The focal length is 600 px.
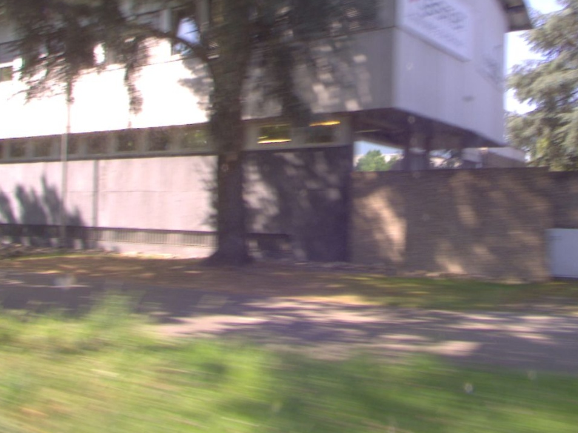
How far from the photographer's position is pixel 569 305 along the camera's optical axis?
365 inches

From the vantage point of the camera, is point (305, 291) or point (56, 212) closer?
point (305, 291)

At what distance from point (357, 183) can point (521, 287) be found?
200 inches

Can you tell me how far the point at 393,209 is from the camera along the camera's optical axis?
14458 millimetres

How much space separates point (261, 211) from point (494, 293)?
7.80m

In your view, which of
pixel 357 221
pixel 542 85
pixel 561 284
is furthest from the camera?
pixel 542 85

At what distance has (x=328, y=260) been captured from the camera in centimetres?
1549

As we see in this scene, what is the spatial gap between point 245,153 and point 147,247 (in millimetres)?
6962

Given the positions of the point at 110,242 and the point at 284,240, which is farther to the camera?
the point at 110,242

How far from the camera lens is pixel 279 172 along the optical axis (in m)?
16.5

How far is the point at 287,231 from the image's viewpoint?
53.4ft

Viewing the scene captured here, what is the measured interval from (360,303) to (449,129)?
844cm

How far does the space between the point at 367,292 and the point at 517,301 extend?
2619 millimetres

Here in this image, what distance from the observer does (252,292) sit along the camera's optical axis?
10.9m

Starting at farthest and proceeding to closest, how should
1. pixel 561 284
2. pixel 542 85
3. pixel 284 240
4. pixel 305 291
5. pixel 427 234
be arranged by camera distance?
pixel 542 85 → pixel 284 240 → pixel 427 234 → pixel 561 284 → pixel 305 291

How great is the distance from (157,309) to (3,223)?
57.1 feet

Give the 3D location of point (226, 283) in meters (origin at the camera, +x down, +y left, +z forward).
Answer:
(1.25, 1.18, 11.97)

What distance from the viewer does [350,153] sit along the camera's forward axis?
15.2 meters

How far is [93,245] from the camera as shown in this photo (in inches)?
832

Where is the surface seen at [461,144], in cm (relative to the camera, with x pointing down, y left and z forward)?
(-240, -597, 1998)

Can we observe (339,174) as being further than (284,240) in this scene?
No

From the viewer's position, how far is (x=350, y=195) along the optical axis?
15108 millimetres

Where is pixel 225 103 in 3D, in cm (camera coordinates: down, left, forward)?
(-200, 112, 1112)
